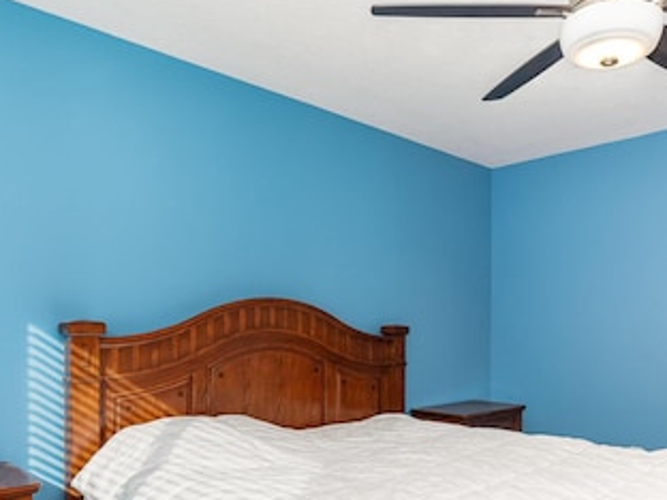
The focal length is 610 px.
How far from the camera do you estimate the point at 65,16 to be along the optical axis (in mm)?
2961

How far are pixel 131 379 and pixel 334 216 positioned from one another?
5.49 ft

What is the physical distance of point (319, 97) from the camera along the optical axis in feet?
12.4

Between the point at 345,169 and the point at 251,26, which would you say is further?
the point at 345,169

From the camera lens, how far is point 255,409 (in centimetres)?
330

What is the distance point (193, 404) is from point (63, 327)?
0.72 metres

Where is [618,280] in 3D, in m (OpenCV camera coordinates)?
(2.07, 0.24, 4.31)

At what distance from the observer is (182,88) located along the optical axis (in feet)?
10.9

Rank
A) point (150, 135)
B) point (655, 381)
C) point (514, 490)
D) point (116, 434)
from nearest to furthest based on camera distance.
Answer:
point (514, 490)
point (116, 434)
point (150, 135)
point (655, 381)

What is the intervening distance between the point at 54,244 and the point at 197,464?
121 centimetres

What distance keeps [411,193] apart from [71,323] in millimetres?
2586

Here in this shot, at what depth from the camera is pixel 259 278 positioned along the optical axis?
3.52 m

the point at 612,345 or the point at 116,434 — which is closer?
the point at 116,434

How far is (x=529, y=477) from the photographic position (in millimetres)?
2109

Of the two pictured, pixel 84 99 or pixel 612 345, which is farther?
pixel 612 345

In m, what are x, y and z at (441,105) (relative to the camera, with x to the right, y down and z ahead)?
(0.67, -0.86, 3.84)

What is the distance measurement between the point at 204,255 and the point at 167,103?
30.6 inches

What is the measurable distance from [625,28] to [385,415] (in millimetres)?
2590

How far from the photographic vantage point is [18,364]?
104 inches

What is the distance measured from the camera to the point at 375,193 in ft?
13.9

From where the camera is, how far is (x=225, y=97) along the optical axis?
3.50 m

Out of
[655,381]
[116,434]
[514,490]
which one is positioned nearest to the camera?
[514,490]

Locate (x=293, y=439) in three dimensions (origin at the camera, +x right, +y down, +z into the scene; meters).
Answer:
(-0.18, 0.90, 2.81)
